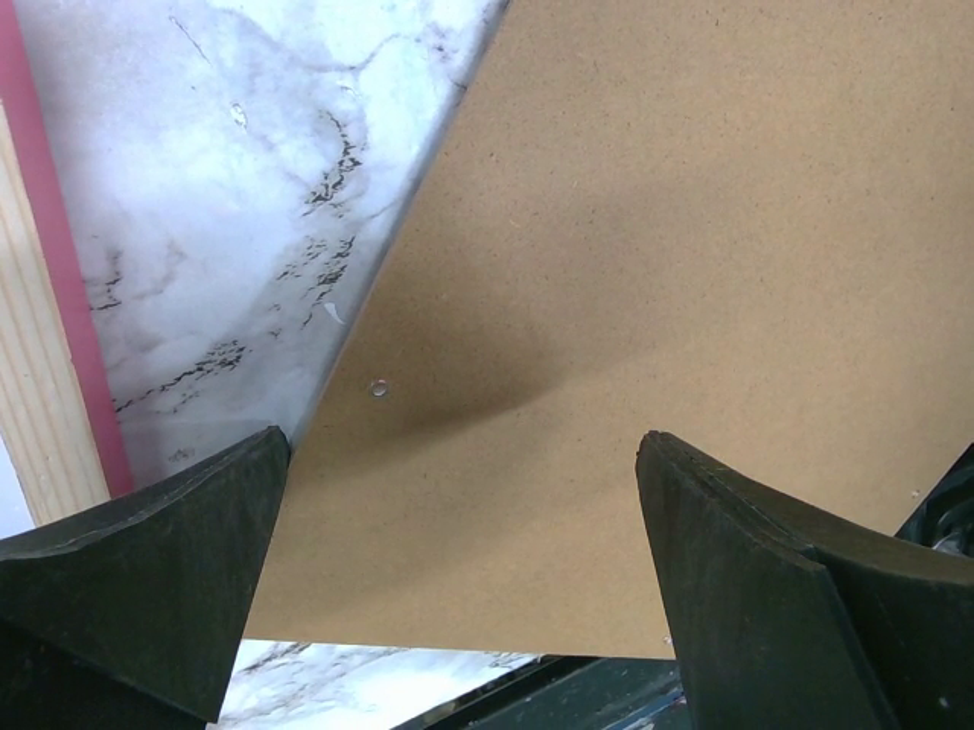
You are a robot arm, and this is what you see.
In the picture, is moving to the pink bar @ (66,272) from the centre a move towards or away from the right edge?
away from
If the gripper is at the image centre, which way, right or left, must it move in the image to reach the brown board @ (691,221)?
right
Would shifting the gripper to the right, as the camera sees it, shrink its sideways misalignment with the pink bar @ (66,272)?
no
